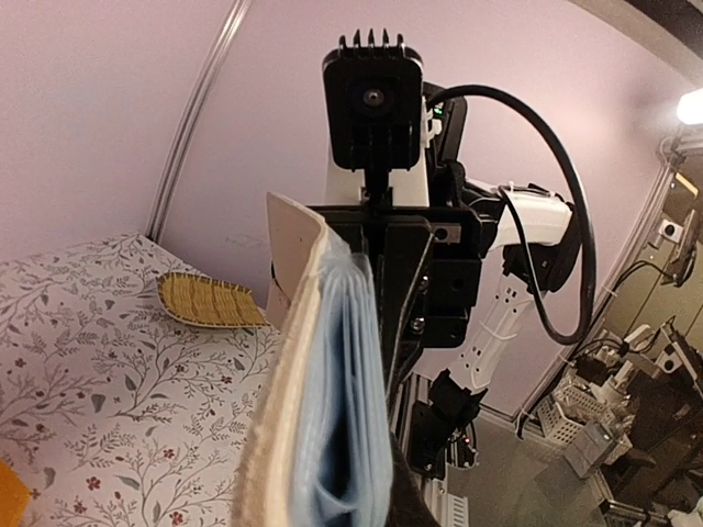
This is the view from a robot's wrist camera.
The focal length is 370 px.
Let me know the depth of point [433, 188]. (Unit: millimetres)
Roughly 259 mm.
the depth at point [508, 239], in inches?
That's 13.8 in.
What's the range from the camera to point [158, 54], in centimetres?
Around 61.3 cm.
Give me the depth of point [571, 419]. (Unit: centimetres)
Point [571, 419] sits about 74.8 cm away.
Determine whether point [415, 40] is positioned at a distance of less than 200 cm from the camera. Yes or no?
yes
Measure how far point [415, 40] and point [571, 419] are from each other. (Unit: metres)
The distance is about 0.948 m.
